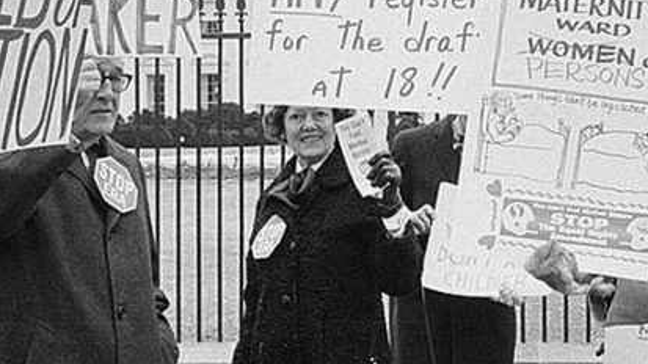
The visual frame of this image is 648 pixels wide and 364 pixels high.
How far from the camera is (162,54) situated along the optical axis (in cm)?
422

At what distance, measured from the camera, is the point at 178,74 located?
6.86 m

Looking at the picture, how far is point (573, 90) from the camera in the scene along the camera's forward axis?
334 cm

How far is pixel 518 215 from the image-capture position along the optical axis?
3.35 meters

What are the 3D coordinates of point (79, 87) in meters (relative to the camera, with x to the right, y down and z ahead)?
(-0.57, -0.22, 3.26)

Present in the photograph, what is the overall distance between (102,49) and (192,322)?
7278 millimetres

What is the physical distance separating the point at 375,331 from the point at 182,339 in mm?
5750

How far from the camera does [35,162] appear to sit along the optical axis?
10.6 feet

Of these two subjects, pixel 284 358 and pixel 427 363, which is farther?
pixel 427 363

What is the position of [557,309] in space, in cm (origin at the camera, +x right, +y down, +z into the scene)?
(208, 114, 1204)

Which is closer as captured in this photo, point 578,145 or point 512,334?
point 578,145

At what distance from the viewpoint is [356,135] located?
391cm

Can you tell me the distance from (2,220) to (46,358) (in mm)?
356

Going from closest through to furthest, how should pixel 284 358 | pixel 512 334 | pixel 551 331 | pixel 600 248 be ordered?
pixel 600 248 < pixel 284 358 < pixel 512 334 < pixel 551 331

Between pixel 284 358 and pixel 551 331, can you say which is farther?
pixel 551 331

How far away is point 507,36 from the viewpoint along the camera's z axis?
339cm

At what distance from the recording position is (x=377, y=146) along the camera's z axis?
3.97 m

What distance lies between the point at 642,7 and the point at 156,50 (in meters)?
1.57

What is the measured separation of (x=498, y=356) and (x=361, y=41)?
151cm

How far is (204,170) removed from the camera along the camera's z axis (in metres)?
25.0

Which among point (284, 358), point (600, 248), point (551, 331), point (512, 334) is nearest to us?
point (600, 248)

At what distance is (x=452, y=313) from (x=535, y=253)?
1.87 metres

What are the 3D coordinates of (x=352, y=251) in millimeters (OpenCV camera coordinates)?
(83, 202, 3967)
